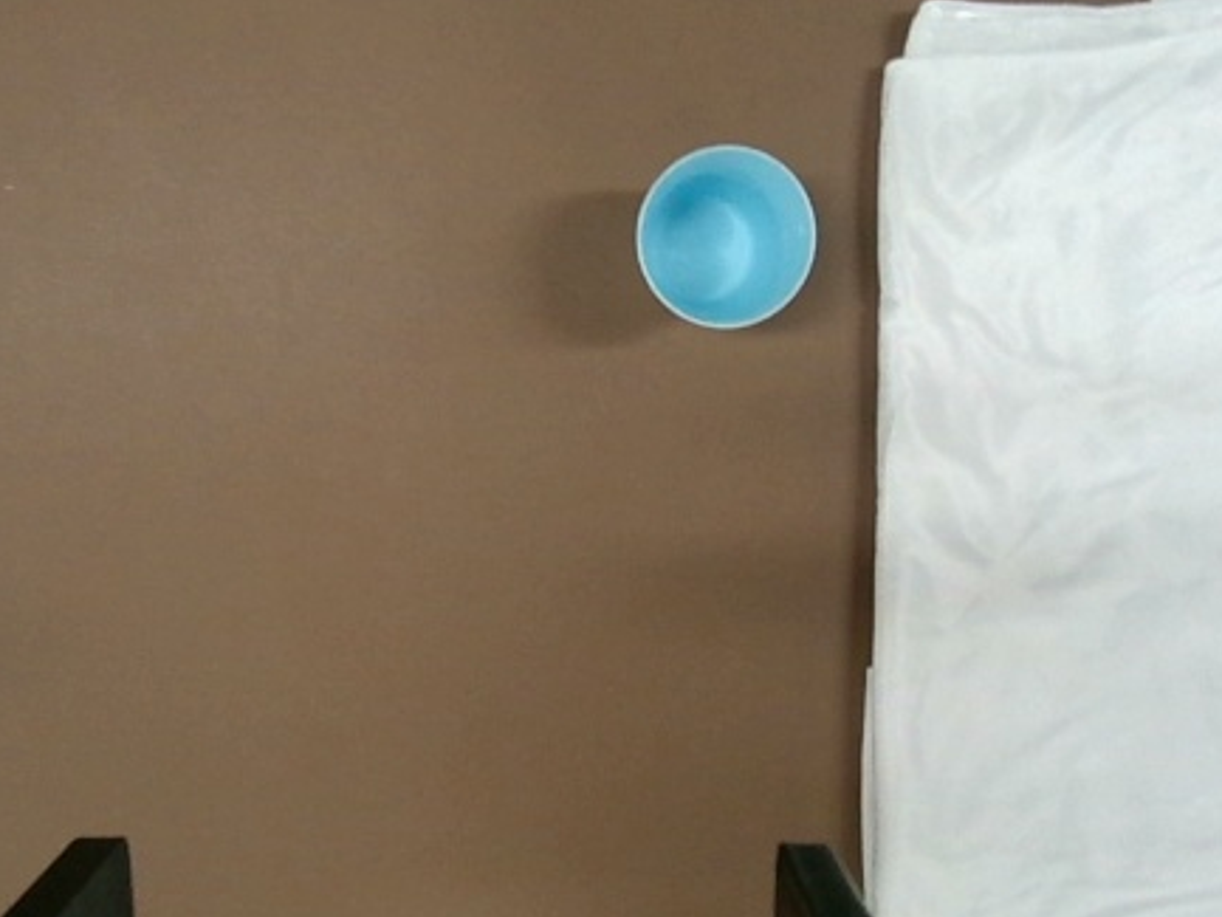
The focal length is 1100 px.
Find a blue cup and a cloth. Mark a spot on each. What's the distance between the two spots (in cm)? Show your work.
Blue cup: pixel (729, 232), depth ~ 54.3 cm
Cloth: pixel (1144, 712), depth ~ 56.7 cm
Offset in the image plane ~ 32.9 cm
Depth offset = 56.7 - 54.3 = 2.4 cm
Straight-line distance = sqrt(offset in the image plane**2 + depth offset**2) = sqrt(32.9**2 + 2.4**2) = 33.0 cm
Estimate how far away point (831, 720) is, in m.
0.587
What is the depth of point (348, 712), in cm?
59.4
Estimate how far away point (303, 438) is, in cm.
57.2
